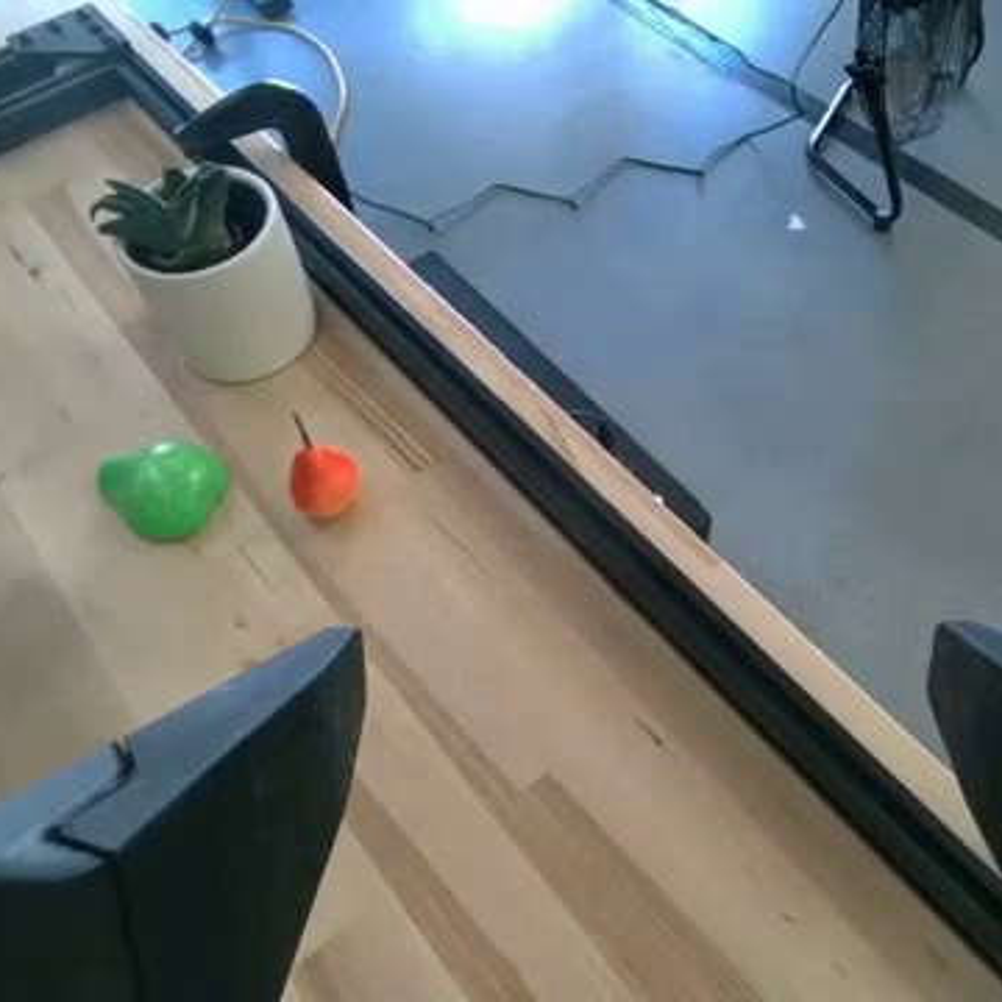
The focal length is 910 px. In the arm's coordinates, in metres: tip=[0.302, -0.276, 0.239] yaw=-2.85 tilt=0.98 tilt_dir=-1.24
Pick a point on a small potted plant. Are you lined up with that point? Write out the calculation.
Small potted plant: pixel (207, 251)
Spot straight below the gripper: (656, 964)
Gap right in the image ≈ -0.191 m
Gap up in the image ≈ 0.282 m
Image right, in the arm's axes = (cos(yaw), sin(yaw)) = (cos(-2.85), sin(-2.85)) = (-0.958, -0.287)
Image up, in the arm's axes = (-sin(yaw), cos(yaw)) = (0.287, -0.958)
Move = gap right × image right + gap up × image up = -0.191 × (-0.958, -0.287) + 0.282 × (0.287, -0.958) = (0.264, -0.215) m
Target = tip + move = (0.302, -0.276) + (0.264, -0.215) = (0.566, -0.491) m
Distance to move = √(0.264² + (-0.215)²) = 0.340 m
Lined up (within 0.02 m)? 0.340 ≥ 0.02, so no
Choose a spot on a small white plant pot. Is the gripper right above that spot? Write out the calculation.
Small white plant pot: pixel (232, 310)
Spot straight below the gripper: (656, 964)
Gap right in the image ≈ -0.182 m
Gap up in the image ≈ 0.262 m
Image right, in the arm's axes = (cos(yaw), sin(yaw)) = (cos(-2.85), sin(-2.85)) = (-0.958, -0.287)
Image up, in the arm's axes = (-sin(yaw), cos(yaw)) = (0.287, -0.958)
Move = gap right × image right + gap up × image up = -0.182 × (-0.958, -0.287) + 0.262 × (0.287, -0.958) = (0.250, -0.199) m
Target = tip + move = (0.302, -0.276) + (0.250, -0.199) = (0.552, -0.475) m
Distance to move = √(0.250² + (-0.199)²) = 0.320 m
Lined up (within 0.02 m)? 0.320 ≥ 0.02, so no
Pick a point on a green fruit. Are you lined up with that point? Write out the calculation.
Green fruit: pixel (162, 485)
Spot straight below the gripper: (656, 964)
Gap right in the image ≈ -0.209 m
Gap up in the image ≈ 0.187 m
Image right, in the arm's axes = (cos(yaw), sin(yaw)) = (cos(-2.85), sin(-2.85)) = (-0.958, -0.287)
Image up, in the arm's axes = (-sin(yaw), cos(yaw)) = (0.287, -0.958)
Move = gap right × image right + gap up × image up = -0.209 × (-0.958, -0.287) + 0.187 × (0.287, -0.958) = (0.254, -0.119) m
Target = tip + move = (0.302, -0.276) + (0.254, -0.119) = (0.556, -0.395) m
Distance to move = √(0.254² + (-0.119)²) = 0.280 m
Lined up (within 0.02 m)? 0.280 ≥ 0.02, so no
